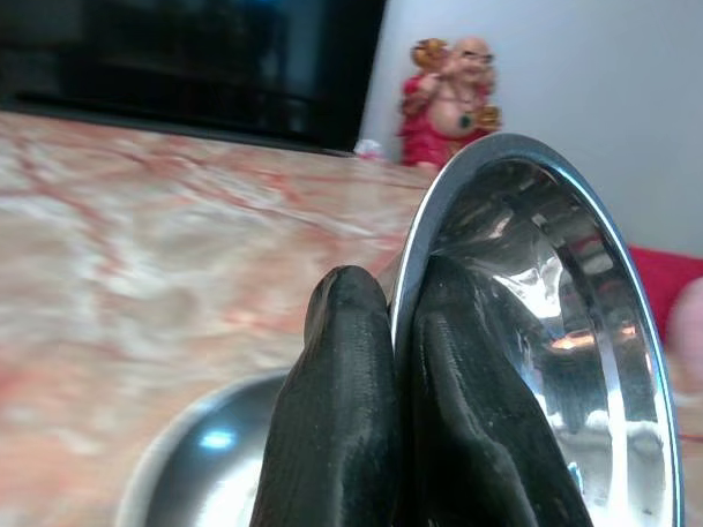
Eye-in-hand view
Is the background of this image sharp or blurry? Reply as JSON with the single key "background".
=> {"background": "blurry"}
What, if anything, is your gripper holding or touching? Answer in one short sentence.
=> My gripper is pinching the rim of a shiny metal bowl.
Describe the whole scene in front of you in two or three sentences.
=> Two black gripper fingers hold a shiny metal bowl by its rim above a marble-patterned surface in pink, cream and reddish tones, with another rounded metal object below. In the background are a dark, screen-like panel and a figurine of a bald, round-bellied man in red and gold. A pale wall is behind them, and something red is at the right edge.
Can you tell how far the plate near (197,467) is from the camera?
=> 0.233 meters, roughly.
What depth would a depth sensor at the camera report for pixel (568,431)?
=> Roughly 0.167 meters.
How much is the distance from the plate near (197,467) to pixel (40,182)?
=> About 0.477 meters, straight-line.
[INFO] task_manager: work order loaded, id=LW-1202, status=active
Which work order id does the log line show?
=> LW-1202
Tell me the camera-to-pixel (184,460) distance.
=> Pixel (184,460) sits about 0.229 meters away.
